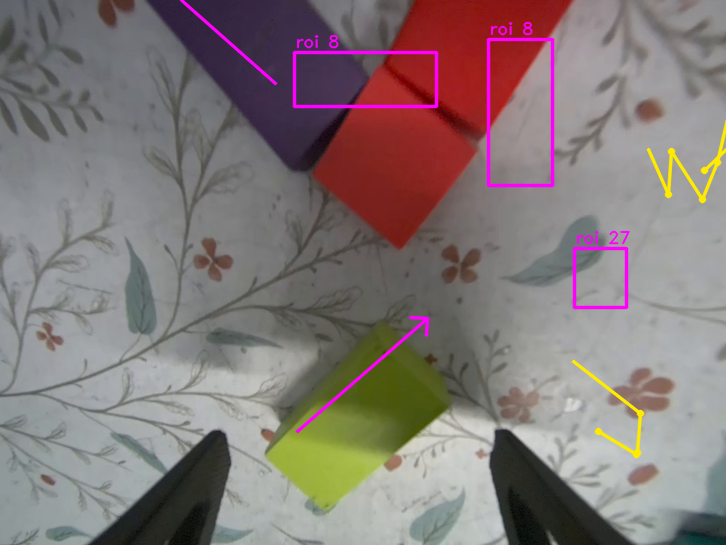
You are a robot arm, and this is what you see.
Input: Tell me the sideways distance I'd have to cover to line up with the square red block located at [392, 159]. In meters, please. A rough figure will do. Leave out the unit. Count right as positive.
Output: 0.01
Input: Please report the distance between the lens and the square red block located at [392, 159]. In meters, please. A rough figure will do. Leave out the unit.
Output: 0.07
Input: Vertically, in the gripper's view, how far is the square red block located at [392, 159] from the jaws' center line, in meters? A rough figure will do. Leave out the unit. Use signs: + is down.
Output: -0.08
